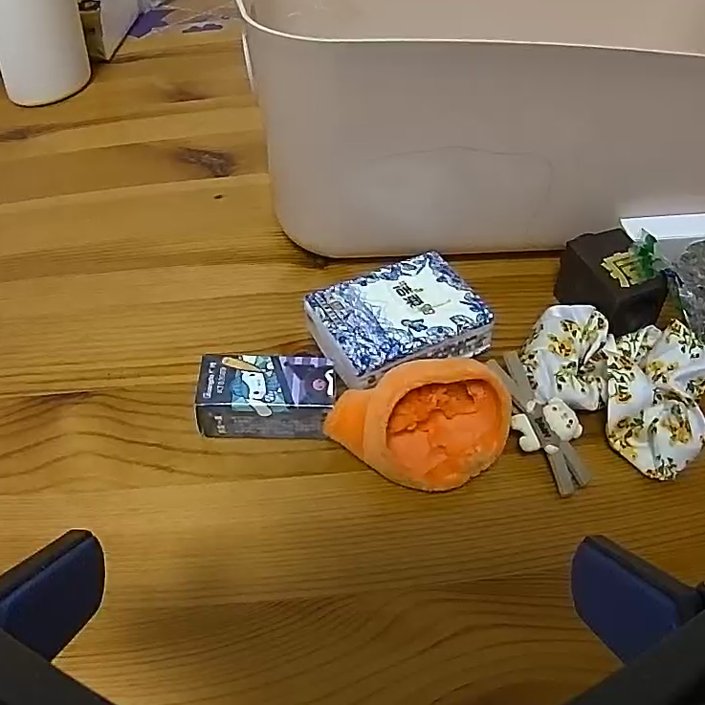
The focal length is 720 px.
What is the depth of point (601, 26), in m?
0.417
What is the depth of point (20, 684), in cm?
6.8
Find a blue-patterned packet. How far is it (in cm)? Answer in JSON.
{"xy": [400, 314], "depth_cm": 27.4}
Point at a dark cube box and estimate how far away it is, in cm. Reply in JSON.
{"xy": [613, 280], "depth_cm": 27.4}
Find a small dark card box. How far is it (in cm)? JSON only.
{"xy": [261, 395], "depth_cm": 24.7}
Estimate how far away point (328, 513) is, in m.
0.242
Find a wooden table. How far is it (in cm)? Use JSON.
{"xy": [73, 319], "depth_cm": 30.4}
